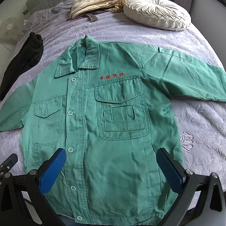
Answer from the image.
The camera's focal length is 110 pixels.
> Let me know the depth of the spot at pixel (198, 69).
A) 0.441 m
B) 0.740 m
C) 0.263 m
D) 0.157 m
C
> depth of the green work jacket at (96, 121)
A) 0.032 m
B) 0.133 m
C) 0.271 m
D) 0.065 m
C
> quick q: the spot at pixel (43, 132) under 0.2 m from the cam?
A) No
B) Yes
A
> What's the 3D distance the green work jacket at (96, 121) to the spot at pixel (43, 132)?
A) 0.177 m
B) 0.388 m
C) 0.849 m
D) 0.081 m
A
> Please report the distance between the lens and the spot at pixel (135, 199).
A) 0.107 m
B) 0.039 m
C) 0.065 m
D) 0.177 m
D
> From the camera's point of view, which is nearer: the spot at pixel (165, 125) or the spot at pixel (76, 63)?
A) the spot at pixel (165, 125)
B) the spot at pixel (76, 63)
A
